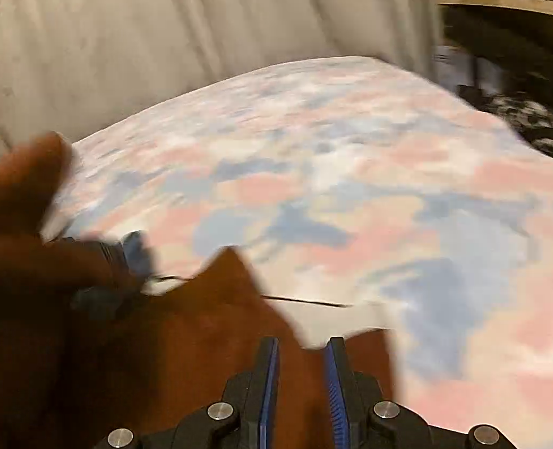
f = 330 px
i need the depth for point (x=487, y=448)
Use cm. 5.1 centimetres from the camera.
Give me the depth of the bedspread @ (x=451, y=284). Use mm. Approximately 273 millimetres.
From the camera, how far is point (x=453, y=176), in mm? It's about 407 millimetres away.
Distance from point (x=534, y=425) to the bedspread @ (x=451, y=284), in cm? It's about 15.3 centimetres.
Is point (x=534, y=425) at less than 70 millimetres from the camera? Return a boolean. false
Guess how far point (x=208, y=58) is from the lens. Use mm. I'd say 1318 millimetres.
